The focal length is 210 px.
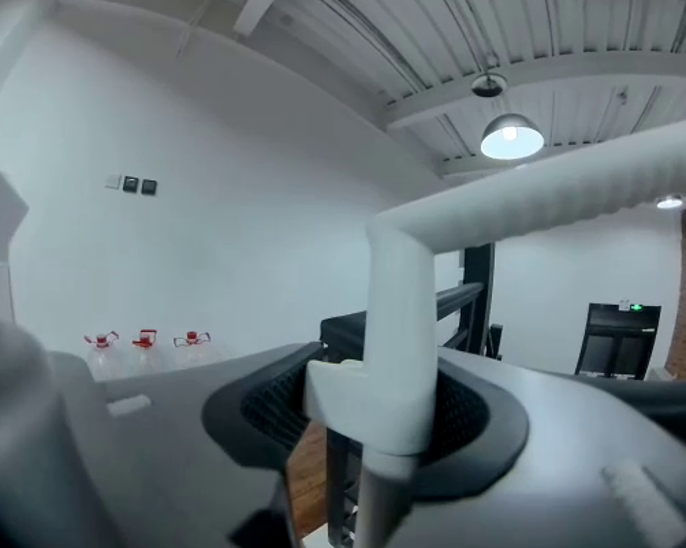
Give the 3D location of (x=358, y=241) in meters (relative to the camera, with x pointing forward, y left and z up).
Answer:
(2.230, -0.169, 0.357)

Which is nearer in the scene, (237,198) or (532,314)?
(237,198)

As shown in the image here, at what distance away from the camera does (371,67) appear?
1.496 metres

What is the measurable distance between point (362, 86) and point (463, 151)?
2.154 metres

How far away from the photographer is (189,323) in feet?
4.260

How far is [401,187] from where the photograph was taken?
2610mm

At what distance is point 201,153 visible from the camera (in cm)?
112.4

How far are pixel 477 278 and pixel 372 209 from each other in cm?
153.8

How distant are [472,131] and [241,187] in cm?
316.3

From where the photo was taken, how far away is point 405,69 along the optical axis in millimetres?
1418

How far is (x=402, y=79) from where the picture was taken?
159.6 cm

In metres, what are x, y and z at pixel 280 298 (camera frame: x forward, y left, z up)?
(1.745, 0.524, -0.212)

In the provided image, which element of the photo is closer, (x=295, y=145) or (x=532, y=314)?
(x=295, y=145)

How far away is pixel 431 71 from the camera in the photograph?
4.564ft

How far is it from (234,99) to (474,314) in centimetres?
216.2

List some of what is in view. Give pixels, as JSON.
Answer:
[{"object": "white dustpan handle", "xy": [536, 193]}]

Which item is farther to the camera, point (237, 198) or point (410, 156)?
point (410, 156)

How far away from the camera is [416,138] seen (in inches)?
104.25
